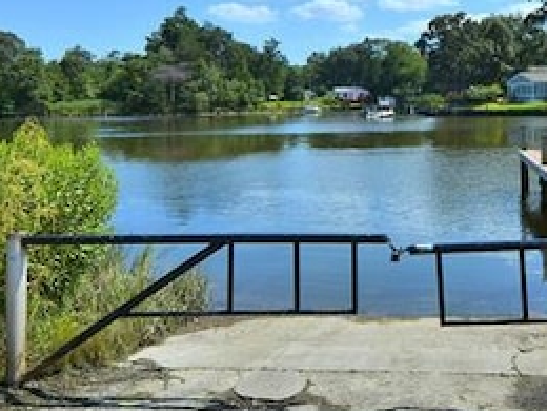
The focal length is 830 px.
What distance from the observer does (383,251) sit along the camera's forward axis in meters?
14.6

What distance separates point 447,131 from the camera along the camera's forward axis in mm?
58144

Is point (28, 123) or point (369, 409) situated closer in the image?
point (369, 409)

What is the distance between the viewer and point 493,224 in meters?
18.5

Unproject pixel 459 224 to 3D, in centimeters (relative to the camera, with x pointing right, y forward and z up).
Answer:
(413, 1833, -44)

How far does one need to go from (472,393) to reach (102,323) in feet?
8.26

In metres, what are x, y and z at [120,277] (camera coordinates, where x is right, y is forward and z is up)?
(-1.50, 9.00, -0.70)

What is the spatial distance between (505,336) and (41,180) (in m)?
4.30

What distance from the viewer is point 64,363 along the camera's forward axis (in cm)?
644

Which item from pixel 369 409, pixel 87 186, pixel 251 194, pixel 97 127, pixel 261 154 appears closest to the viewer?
pixel 369 409

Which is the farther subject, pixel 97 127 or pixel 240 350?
pixel 97 127

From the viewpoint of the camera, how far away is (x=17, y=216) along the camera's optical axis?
7.26 m

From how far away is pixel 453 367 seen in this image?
6.10 meters

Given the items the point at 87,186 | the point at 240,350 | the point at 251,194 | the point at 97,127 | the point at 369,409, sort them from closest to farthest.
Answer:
the point at 369,409 → the point at 240,350 → the point at 87,186 → the point at 251,194 → the point at 97,127

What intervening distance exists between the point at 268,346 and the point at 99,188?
2.51m

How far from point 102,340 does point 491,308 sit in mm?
5715

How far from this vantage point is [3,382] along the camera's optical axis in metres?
6.15

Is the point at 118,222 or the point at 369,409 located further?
the point at 118,222

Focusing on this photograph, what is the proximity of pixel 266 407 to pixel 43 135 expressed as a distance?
4842mm

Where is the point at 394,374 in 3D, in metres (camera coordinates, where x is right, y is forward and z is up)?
(0.86, 5.97, -1.18)

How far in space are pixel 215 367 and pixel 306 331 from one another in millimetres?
1634

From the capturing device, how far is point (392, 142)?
156ft

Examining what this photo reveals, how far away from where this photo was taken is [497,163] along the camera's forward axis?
31.9 m
